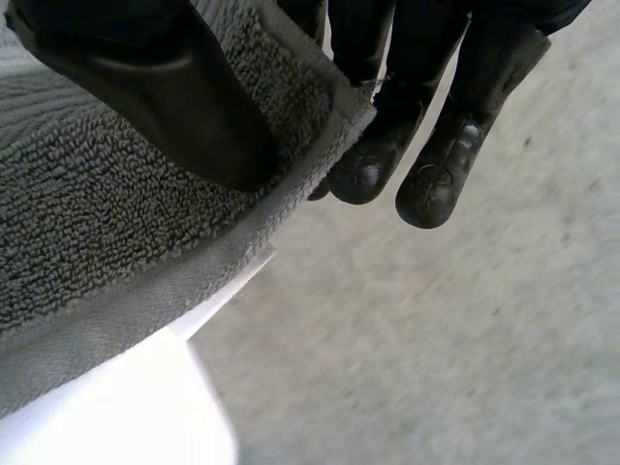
Judging from the image, how far is the point at [325, 352] from the point at [301, 286] in cm? Leave out the unit.
11.4
Judging from the image, how far is the point at [386, 438] from the point at [561, 319] in cm? Leave out the unit.
32.8
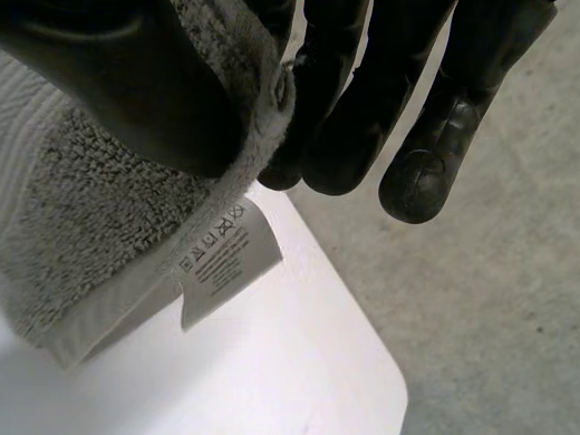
Judging from the image, how far is the point at [307, 295] from the point at [152, 356] in cm? Leave out the unit.
29.2
Judging from the image, how far is the point at [349, 287] from the point at [166, 403] in cm? Leave out the unit.
42.9
